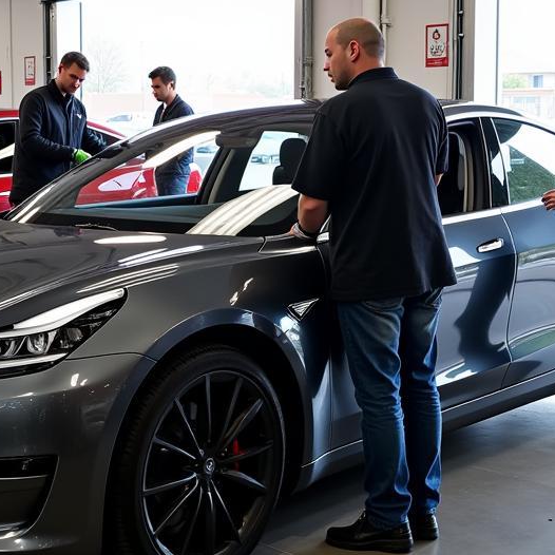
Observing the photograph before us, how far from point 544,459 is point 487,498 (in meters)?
0.57

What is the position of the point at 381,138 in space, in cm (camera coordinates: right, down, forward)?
(30, -41, 316)

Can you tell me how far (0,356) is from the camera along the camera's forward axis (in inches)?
105

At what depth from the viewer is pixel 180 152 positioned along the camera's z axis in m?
4.00

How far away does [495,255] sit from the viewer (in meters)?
3.93

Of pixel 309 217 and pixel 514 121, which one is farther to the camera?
pixel 514 121

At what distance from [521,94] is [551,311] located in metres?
4.84

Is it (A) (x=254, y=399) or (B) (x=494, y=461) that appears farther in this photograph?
(B) (x=494, y=461)

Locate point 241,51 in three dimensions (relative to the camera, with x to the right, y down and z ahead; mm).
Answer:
(-370, -2310, 10889)

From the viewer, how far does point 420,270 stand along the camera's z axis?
3213 millimetres

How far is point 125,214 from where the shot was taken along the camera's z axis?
3.70 meters

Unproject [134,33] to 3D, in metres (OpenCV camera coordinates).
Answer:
(-1.62, -2.77, 12.01)

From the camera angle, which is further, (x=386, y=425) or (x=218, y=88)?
(x=218, y=88)

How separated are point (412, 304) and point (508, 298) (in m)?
0.79

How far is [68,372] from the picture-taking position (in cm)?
264

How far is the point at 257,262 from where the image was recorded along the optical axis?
10.4 feet

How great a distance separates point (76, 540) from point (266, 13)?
8.39 metres

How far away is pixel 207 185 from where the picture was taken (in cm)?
385

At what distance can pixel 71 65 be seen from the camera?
619 cm

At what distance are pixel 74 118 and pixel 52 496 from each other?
3951 millimetres

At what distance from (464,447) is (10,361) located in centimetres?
238

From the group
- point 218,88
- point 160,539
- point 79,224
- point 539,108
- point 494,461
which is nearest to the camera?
point 160,539

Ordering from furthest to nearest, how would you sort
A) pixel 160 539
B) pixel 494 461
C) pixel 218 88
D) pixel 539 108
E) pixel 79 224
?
pixel 218 88, pixel 539 108, pixel 494 461, pixel 79 224, pixel 160 539
